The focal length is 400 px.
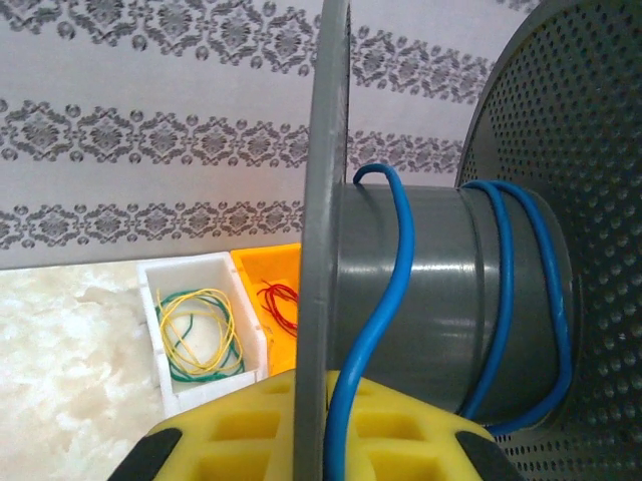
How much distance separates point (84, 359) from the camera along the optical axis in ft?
1.500

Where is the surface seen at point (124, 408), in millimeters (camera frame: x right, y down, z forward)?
(-211, 184, 436)

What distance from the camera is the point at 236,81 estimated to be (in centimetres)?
44.1

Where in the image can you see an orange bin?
[251,276]

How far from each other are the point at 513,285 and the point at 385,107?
0.491m

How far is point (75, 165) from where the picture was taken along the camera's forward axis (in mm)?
439

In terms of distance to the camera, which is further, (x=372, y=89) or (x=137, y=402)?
(x=372, y=89)

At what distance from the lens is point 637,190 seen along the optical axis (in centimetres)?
8.8

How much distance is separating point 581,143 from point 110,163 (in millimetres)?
470

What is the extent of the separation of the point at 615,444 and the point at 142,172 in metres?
0.497

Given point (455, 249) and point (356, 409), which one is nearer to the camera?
point (356, 409)

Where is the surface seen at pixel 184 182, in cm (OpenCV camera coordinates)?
(-17.0, -8.0, 51.5)

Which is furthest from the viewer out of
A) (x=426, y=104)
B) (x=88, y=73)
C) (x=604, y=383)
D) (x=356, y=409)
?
(x=426, y=104)

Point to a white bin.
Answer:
[152, 301]

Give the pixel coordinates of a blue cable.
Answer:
(391, 291)

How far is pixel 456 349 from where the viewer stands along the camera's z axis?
4.48 inches

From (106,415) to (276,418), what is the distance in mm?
444

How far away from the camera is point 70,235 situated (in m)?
0.505

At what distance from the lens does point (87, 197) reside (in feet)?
1.555

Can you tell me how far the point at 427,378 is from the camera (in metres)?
0.115
